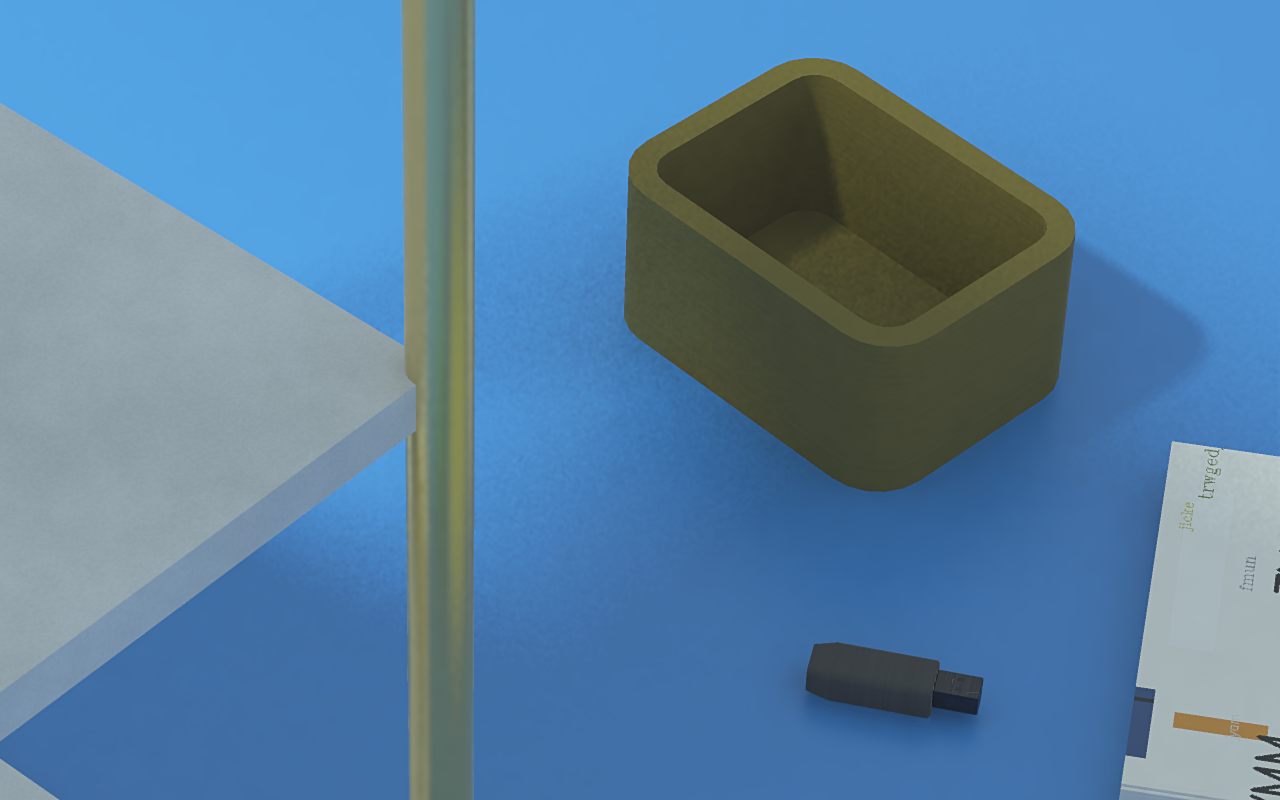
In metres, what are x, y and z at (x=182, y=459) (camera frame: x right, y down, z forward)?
(-0.092, 0.012, 0.933)

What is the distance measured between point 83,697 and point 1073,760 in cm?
25.8

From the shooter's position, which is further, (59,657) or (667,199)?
(667,199)

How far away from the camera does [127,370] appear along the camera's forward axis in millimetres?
952

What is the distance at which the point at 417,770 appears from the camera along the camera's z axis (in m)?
1.029

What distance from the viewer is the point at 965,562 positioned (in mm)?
1256

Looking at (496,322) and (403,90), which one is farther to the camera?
(496,322)

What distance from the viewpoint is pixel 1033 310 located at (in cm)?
127.5

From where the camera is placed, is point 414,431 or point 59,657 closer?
point 59,657

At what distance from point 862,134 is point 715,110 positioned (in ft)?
0.148

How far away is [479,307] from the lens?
52.30 inches

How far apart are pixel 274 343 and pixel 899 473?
0.347 metres

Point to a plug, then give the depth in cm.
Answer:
[889,681], 120.7 cm

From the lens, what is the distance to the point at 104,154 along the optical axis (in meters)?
1.375

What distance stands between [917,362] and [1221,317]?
128 millimetres

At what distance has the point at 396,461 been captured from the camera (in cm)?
128.0

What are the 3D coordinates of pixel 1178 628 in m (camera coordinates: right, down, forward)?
(0.142, 0.060, 1.222)

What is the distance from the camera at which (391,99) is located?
1398mm
